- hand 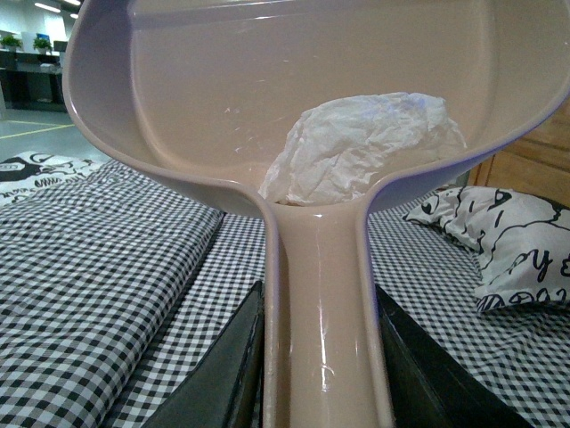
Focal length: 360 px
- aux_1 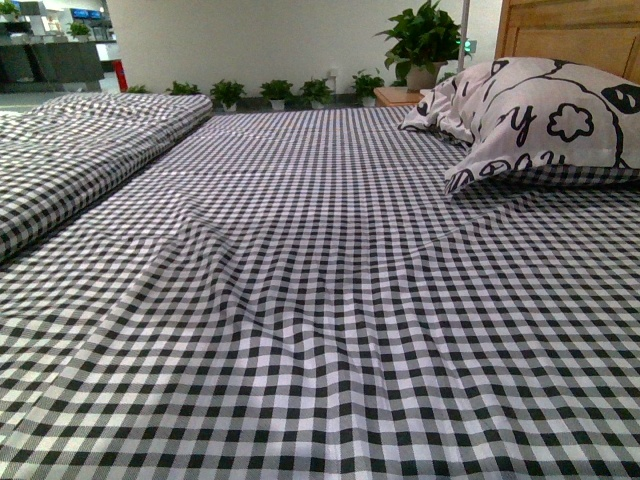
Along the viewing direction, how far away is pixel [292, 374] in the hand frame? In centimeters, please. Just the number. 8.0
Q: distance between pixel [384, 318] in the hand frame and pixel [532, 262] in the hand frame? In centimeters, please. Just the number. 79.4
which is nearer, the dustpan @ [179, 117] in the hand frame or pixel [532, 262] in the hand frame dustpan @ [179, 117] in the hand frame
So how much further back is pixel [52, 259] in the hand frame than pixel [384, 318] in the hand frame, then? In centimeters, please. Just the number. 54.5
